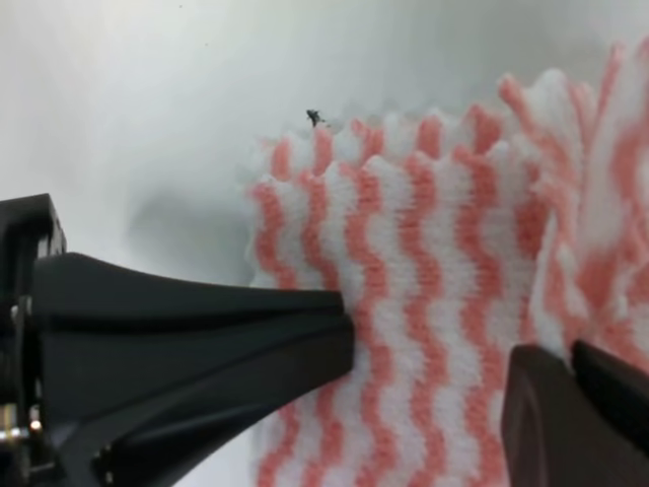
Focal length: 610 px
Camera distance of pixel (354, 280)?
15.9 cm
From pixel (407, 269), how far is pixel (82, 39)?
13.8 cm
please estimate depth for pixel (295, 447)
17.4 cm
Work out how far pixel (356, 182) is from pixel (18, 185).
13.4 cm
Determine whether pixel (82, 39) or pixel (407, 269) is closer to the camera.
pixel (407, 269)
